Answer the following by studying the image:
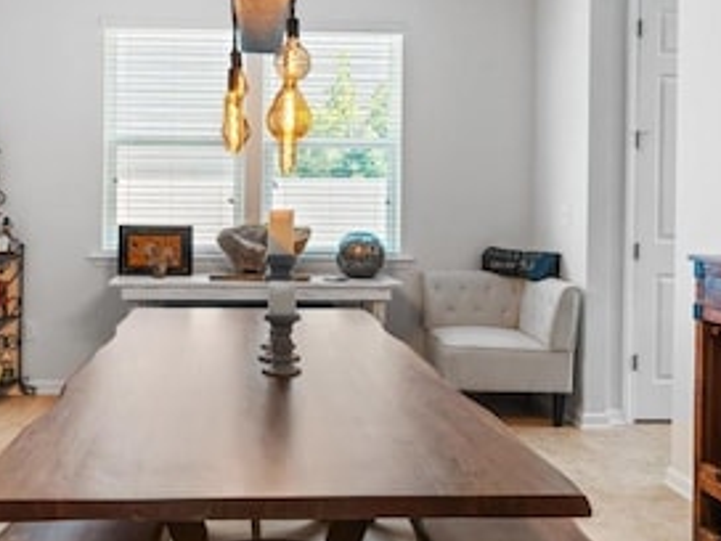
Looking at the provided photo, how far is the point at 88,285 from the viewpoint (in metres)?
5.22

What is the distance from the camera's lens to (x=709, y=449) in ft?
9.74

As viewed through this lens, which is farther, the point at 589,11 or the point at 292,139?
the point at 589,11

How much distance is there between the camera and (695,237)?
12.4 feet

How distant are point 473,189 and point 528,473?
4068 mm

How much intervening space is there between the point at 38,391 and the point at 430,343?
7.83ft

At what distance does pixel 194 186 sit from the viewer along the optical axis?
17.5ft

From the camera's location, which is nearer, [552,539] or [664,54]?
[552,539]

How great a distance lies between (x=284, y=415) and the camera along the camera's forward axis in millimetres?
1908

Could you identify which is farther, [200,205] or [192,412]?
[200,205]

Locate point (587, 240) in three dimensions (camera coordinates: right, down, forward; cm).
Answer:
(121, -18, 489)

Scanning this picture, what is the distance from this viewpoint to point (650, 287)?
4.97 metres

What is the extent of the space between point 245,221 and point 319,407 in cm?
349

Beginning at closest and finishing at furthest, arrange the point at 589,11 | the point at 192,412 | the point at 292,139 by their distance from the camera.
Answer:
1. the point at 192,412
2. the point at 292,139
3. the point at 589,11

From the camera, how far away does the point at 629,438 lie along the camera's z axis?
4.81m

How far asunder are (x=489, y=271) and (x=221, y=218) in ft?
5.52

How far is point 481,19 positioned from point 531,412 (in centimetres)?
243

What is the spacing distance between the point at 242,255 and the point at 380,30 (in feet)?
5.46

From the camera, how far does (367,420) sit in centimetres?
191

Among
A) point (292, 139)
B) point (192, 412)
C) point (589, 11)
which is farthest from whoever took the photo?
point (589, 11)

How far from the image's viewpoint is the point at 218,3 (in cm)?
522

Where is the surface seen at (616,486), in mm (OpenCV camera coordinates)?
(1084, 920, 4013)

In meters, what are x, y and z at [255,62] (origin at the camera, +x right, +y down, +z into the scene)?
(-0.66, -1.31, 5.32)
